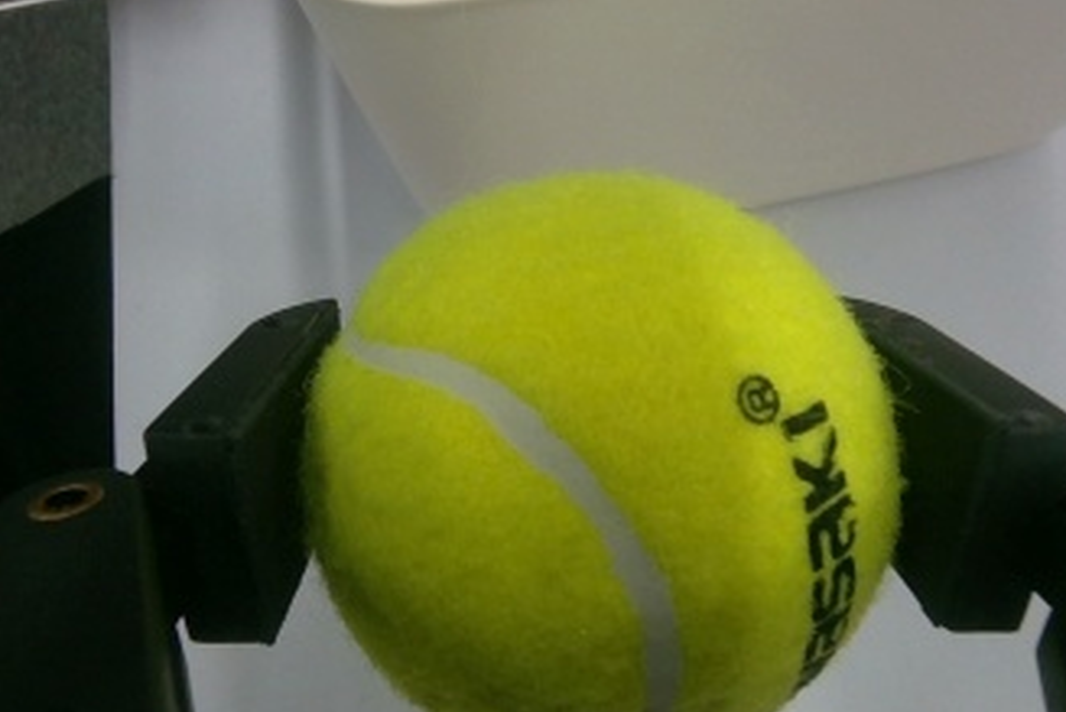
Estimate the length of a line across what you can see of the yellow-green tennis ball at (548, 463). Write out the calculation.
Actual size ~ 6.5 cm
Edge pixels: (307, 463), (895, 463)
Size in pixels = 895 - 307 = 588 px
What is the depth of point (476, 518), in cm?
6.7
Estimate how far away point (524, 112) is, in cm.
16.7
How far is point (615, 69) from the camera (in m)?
0.158
